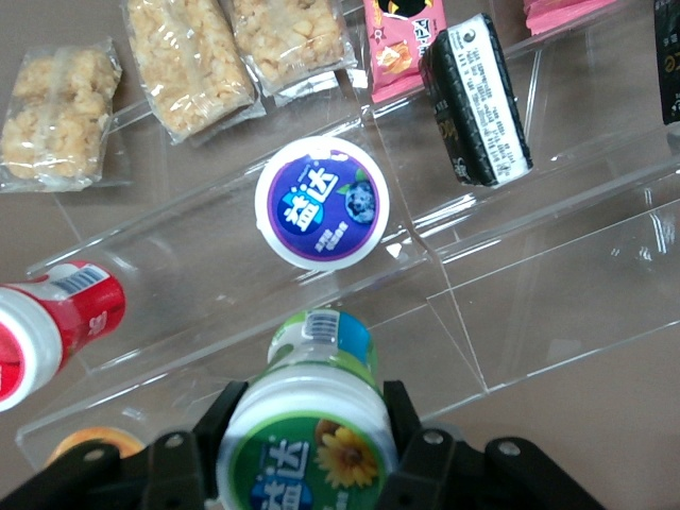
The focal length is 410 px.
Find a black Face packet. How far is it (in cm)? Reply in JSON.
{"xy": [463, 71], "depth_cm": 18.2}
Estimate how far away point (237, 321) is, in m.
0.350
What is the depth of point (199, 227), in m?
0.335
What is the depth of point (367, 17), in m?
0.250
